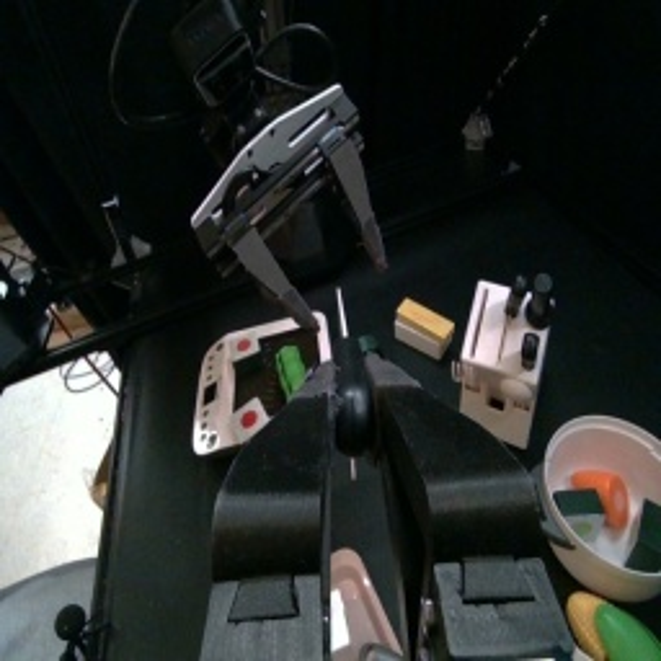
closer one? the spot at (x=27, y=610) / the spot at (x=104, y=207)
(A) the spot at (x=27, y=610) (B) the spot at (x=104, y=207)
A

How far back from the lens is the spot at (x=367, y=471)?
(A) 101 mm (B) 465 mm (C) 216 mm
B

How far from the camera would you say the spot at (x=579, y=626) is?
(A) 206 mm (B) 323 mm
B

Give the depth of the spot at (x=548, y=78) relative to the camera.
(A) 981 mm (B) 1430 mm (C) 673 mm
C

